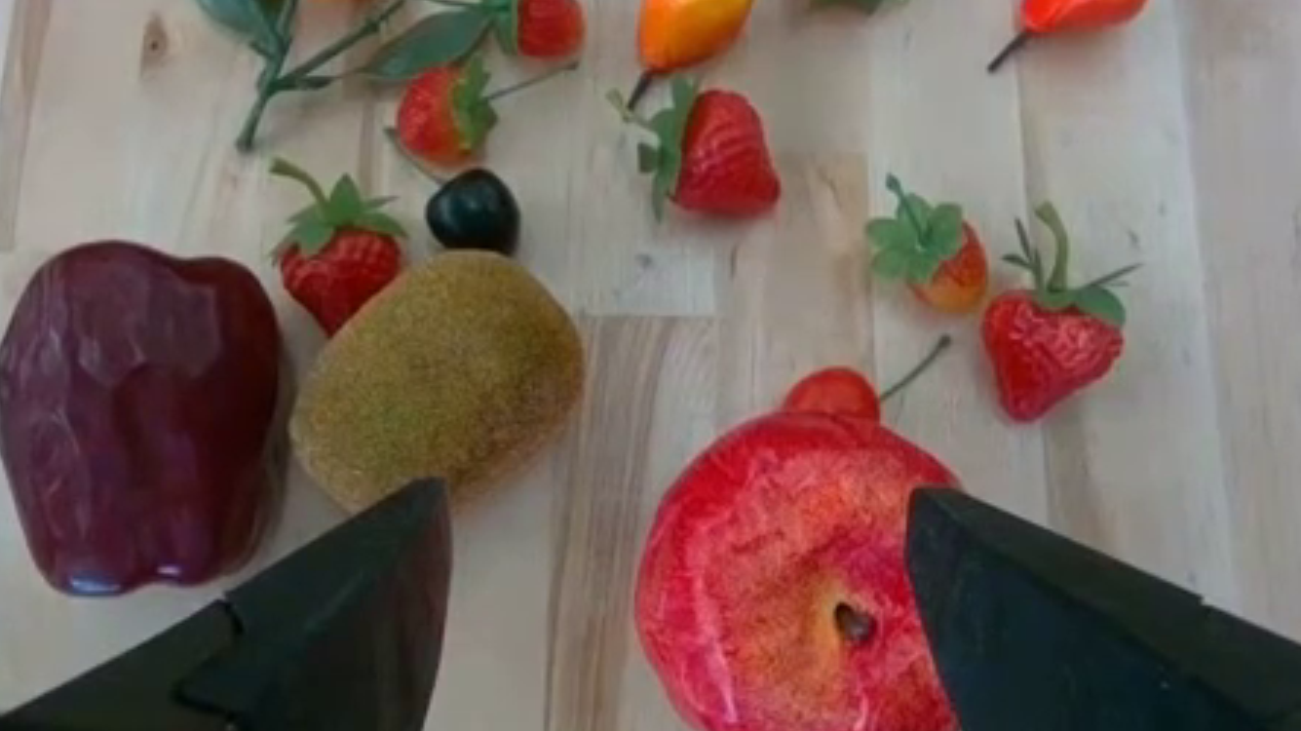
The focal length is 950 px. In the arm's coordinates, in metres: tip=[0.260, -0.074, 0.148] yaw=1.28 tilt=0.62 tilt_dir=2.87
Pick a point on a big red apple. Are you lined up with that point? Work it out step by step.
Big red apple: at (790, 597)
Spot straight below the gripper: (654, 567)
Gap right in the picture: about 0.026 m
Gap up in the picture: about -0.007 m
Picture right, in the arm's axes = (cos(yaw), sin(yaw)) = (cos(1.28), sin(1.28)) = (0.287, 0.958)
Picture up, in the arm's axes = (-sin(yaw), cos(yaw)) = (-0.958, 0.287)
Move = gap right * picture right + gap up * picture up = 0.026 * (0.287, 0.958) + (-0.007) * (-0.958, 0.287) = (0.014, 0.023) m
Target = tip + move = (0.260, -0.074) + (0.014, 0.023) = (0.274, -0.051) m
Distance to move = sqrt(0.014^2 + 0.023^2) = 0.027 m
Lined up (within 0.02 m)? 0.027 >= 0.02, so no
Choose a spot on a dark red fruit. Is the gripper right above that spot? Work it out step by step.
Dark red fruit: at (133, 407)
Spot straight below the gripper: (654, 567)
Gap right in the picture: about -0.114 m
Gap up in the picture: about 0.035 m
Picture right, in the arm's axes = (cos(yaw), sin(yaw)) = (cos(1.28), sin(1.28)) = (0.287, 0.958)
Picture up, in the arm's axes = (-sin(yaw), cos(yaw)) = (-0.958, 0.287)
Move = gap right * picture right + gap up * picture up = -0.114 * (0.287, 0.958) + 0.035 * (-0.958, 0.287) = (-0.066, -0.099) m
Target = tip + move = (0.260, -0.074) + (-0.066, -0.099) = (0.194, -0.173) m
Distance to move = sqrt((-0.066)^2 + (-0.099)^2) = 0.119 m
Lined up (within 0.02 m)? 0.119 >= 0.02, so no
